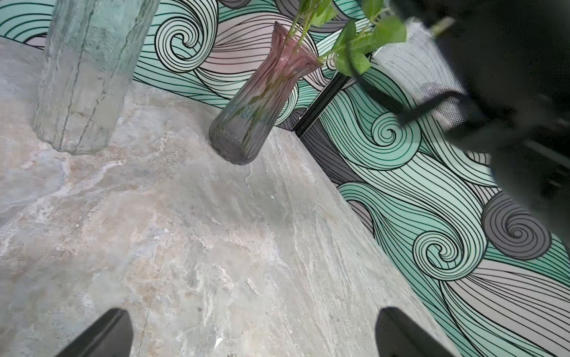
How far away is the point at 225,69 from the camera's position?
0.581 meters

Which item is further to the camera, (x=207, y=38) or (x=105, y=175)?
(x=207, y=38)

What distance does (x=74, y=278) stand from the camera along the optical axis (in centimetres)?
19.7

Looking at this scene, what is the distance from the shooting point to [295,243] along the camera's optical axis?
0.452m

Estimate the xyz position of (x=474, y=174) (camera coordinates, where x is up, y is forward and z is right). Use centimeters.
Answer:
(1.1, 66.8, 43.9)

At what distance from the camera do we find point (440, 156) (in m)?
0.707

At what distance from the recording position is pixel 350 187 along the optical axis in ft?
2.754

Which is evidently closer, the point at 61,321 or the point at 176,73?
the point at 61,321

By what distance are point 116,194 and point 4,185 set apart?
9.4 centimetres

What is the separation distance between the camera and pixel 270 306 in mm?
327

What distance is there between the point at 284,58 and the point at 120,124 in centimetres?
26.6

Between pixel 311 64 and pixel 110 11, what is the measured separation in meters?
0.281

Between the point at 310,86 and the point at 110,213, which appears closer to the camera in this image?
the point at 110,213

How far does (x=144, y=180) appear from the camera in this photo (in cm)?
31.5

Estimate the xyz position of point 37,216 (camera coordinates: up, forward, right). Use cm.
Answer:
(-3.2, 20.5, -22.2)

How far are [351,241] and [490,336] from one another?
0.358 meters

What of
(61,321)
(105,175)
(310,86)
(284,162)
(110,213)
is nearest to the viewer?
(61,321)

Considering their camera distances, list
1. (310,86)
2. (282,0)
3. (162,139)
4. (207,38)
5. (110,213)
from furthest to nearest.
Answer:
(310,86) > (282,0) > (207,38) > (162,139) > (110,213)

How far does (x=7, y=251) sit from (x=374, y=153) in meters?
0.797

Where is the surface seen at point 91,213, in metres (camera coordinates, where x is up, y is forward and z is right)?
(-0.033, 0.240, -0.198)

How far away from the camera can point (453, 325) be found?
2.210ft

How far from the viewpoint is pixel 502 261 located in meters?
0.633

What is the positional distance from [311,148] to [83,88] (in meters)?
0.749
